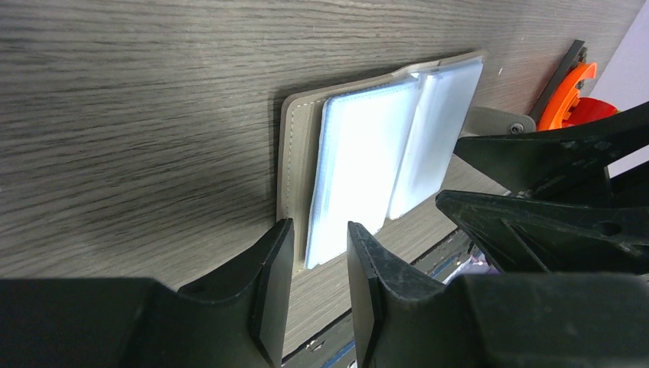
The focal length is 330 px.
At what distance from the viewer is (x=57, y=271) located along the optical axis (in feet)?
0.31

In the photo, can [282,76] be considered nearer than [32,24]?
No

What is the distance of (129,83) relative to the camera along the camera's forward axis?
0.08 metres

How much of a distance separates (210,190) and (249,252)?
0.096 feet

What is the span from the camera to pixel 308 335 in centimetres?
24.4

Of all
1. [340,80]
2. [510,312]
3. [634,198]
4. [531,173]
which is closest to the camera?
[510,312]

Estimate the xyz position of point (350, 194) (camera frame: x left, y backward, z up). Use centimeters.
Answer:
(-1.3, -16.8, -0.5)

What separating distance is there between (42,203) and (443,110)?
18.6 centimetres

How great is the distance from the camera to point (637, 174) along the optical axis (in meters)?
0.19

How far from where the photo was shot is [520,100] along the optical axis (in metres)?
0.32

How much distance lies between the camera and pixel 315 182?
5.78 inches

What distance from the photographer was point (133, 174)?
9.6 centimetres

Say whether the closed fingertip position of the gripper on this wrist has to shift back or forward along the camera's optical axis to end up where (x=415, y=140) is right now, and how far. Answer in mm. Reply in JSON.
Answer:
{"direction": "forward", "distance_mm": 39}

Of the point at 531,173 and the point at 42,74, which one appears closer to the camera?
the point at 42,74

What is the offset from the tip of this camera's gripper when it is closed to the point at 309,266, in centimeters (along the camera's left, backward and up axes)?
(0.5, -2.6, -2.5)

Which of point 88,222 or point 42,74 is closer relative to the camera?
point 42,74

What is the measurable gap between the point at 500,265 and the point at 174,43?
20.2 centimetres

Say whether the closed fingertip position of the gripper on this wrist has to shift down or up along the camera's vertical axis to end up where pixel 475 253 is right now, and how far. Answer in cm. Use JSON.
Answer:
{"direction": "down", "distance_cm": 9.1}

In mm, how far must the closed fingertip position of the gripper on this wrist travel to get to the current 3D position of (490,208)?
100

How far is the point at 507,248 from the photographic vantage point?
195 millimetres

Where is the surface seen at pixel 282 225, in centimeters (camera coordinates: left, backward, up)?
(1.7, -13.5, -1.7)

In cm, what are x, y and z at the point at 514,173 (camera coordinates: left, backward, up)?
(-13.4, -23.1, 0.8)

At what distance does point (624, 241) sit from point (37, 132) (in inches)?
8.45

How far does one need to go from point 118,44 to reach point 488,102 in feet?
0.87

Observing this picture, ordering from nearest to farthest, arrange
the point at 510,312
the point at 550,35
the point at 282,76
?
the point at 510,312, the point at 282,76, the point at 550,35

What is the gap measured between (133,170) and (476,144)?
21.0 cm

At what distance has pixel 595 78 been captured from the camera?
1.888ft
